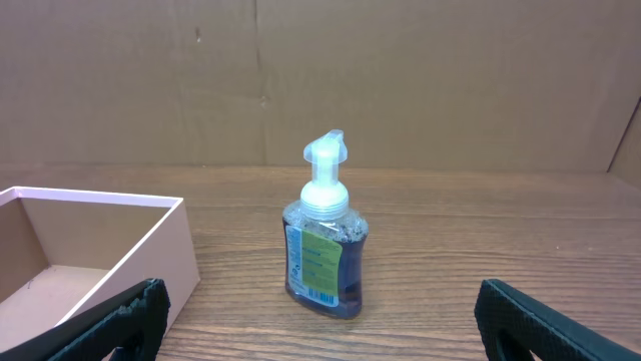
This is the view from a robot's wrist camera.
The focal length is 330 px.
Operator: If the image were flipped top to bottom before planning, on which side, right or left, would the box located at 90,241 appear?
Robot: left
Operator: From the middle of the image, which direction, right or left, should a sideways sweep go so that it meets the box located at 90,241 on its way to the border?
Robot: left
